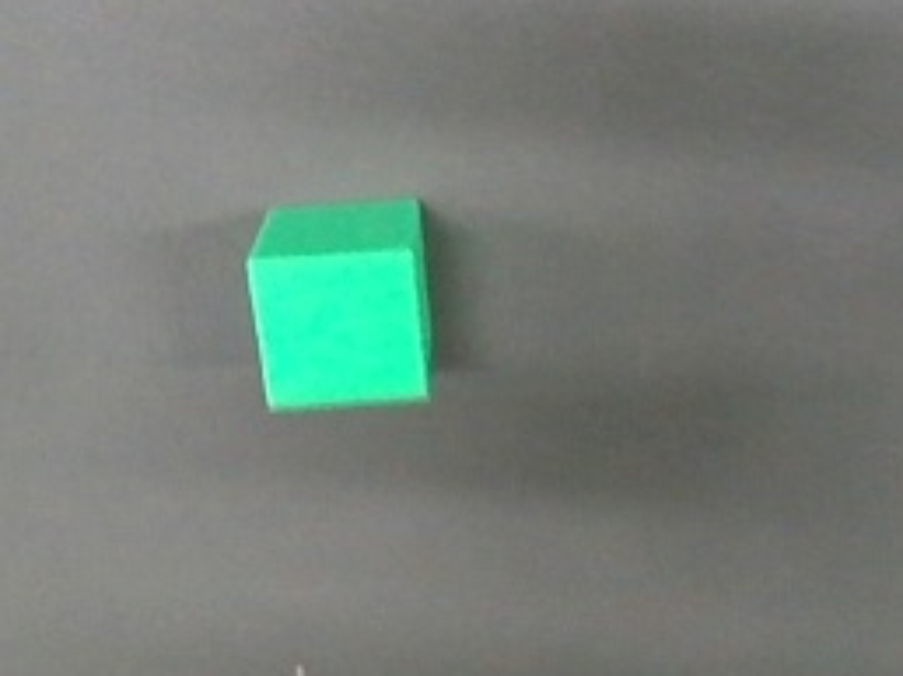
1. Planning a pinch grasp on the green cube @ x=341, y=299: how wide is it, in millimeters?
37 millimeters
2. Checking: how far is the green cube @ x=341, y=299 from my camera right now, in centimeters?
28.8 centimeters
